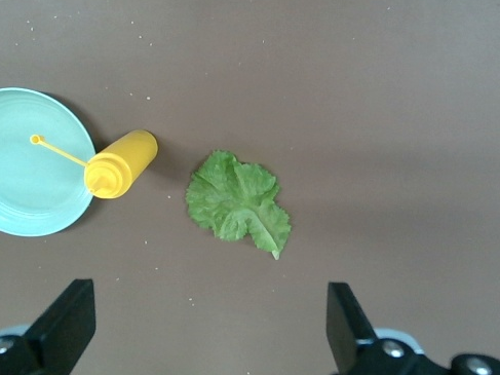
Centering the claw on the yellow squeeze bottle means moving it 11.0 centimeters left and 1.2 centimeters up.
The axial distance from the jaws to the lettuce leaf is 36.6 centimeters.
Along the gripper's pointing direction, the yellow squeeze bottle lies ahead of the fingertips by 22.3 centimeters.
